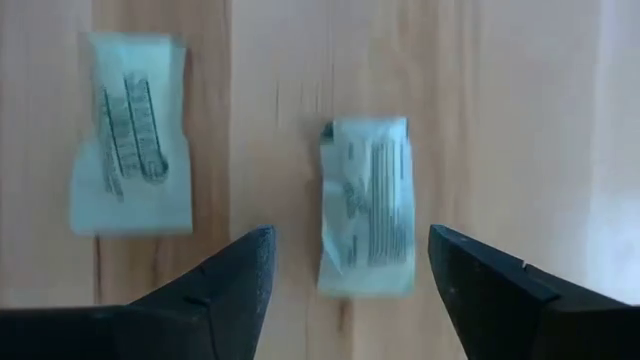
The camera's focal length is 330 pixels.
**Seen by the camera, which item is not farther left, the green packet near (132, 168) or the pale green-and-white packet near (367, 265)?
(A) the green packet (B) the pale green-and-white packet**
B

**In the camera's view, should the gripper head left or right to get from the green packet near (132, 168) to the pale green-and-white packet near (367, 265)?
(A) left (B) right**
B

